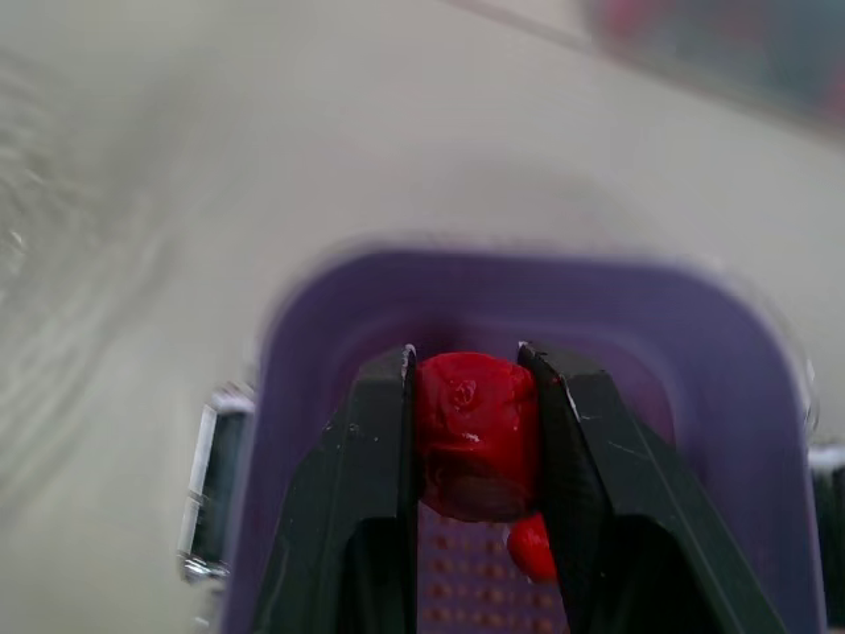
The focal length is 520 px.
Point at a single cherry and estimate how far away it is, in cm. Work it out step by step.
Location: (472, 419)
Edges: (476, 353), (476, 522)
Apparent size = 522 − 353 = 169 px
True size ≈ 2.7 cm
Depth = focal length × true size / apparent size = 520 × 2.7 / 169 = 8.3 cm
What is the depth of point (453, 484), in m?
0.080
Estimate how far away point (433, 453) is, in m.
0.079
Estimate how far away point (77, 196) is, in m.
0.239
